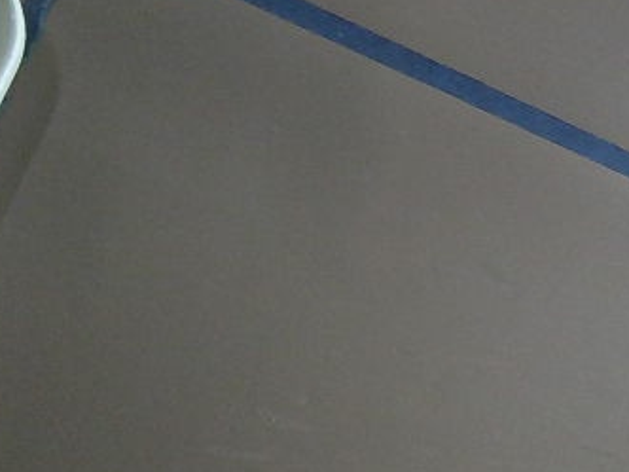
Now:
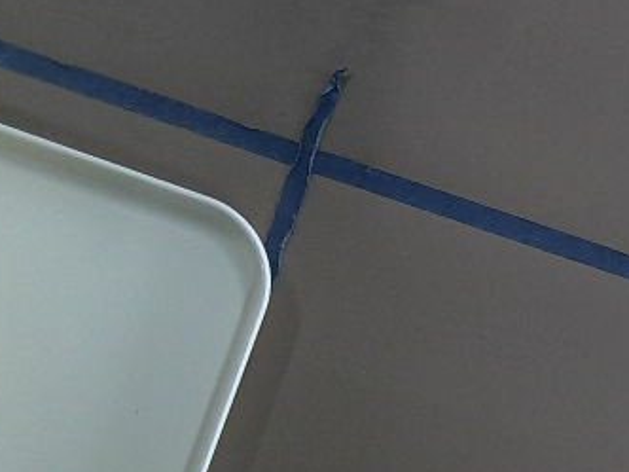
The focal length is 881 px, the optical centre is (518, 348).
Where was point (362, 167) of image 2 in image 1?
out of view
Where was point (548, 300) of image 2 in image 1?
[347, 101]
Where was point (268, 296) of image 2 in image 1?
[20, 56]
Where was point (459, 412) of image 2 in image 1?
[239, 212]
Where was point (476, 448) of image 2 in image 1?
[256, 253]
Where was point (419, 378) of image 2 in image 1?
[196, 170]
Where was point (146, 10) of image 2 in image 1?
out of view
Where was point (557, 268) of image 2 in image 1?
[360, 68]
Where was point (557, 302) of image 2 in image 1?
[357, 104]
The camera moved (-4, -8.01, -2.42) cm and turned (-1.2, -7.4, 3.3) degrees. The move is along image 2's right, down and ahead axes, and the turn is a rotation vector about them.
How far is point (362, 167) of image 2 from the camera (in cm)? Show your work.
In image 1: out of view, so can't triangulate
Depth ≈ 36.2 cm
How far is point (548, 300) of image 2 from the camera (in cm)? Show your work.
In image 1: (347, 101)
Lens distortion: small
Corrected for the turn = (347, 101) rotated by (1.2, 7.4, -3.3) degrees = (448, 92)
Shift in y = 92 - 300 = -208 px
Pixels from centre = 92 - 348 = -256 px
Depth = (focal length * move down - pixels from centre * move ahead) / shift = (881 * (-8.01) - (-256) * (-2.42)) / (-208) = (-7056.81 - 619.52) / (-208) = -7676.33 / (-208) = 36.9 cm
